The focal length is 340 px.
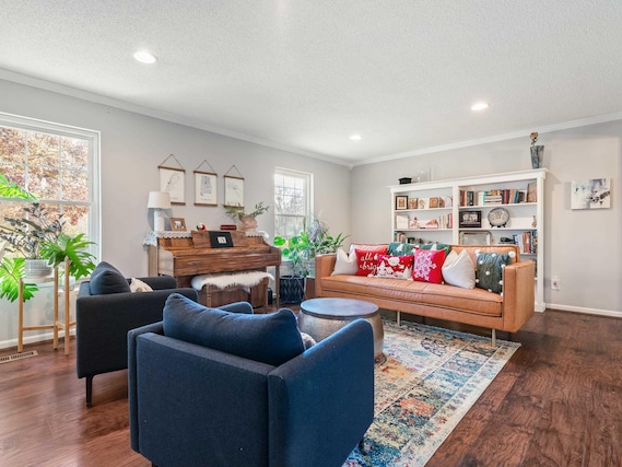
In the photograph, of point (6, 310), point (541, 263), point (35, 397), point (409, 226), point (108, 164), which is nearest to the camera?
point (35, 397)

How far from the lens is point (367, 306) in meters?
2.77

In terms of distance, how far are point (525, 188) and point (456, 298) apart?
245 cm

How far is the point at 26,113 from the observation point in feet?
9.67

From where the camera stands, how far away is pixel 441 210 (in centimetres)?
542

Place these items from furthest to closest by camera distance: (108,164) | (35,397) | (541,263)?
1. (541,263)
2. (108,164)
3. (35,397)

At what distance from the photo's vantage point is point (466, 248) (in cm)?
368

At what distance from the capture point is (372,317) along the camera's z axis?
103 inches

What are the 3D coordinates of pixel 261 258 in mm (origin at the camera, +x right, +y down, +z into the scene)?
(-640, 326, 4331)

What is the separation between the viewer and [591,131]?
419 cm

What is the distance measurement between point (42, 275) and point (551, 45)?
4.43m

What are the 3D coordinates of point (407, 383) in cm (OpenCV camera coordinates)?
(65, 102, 232)

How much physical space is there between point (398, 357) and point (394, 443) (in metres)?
1.17

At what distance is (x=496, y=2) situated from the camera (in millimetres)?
2037

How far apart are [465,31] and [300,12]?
1135mm

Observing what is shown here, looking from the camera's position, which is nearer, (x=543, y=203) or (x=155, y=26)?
(x=155, y=26)

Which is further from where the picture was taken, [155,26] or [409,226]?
[409,226]

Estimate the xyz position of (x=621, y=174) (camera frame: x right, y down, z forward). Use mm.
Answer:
(3617, -688, 4029)

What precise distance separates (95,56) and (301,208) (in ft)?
11.9

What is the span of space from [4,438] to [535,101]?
4.94 meters

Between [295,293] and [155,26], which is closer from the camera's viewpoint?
[155,26]

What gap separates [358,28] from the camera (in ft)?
7.42

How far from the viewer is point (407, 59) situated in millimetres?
2666
